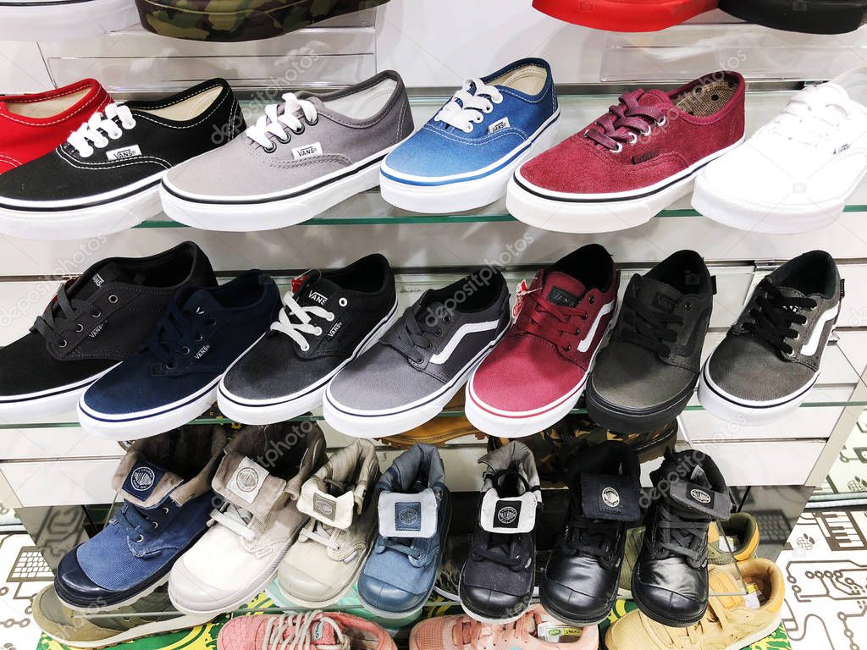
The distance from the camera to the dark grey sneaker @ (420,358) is 0.779 meters.
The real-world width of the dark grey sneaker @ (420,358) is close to 0.093 meters.
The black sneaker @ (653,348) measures 0.092 meters across.
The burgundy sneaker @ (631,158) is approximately 0.098 meters in width.
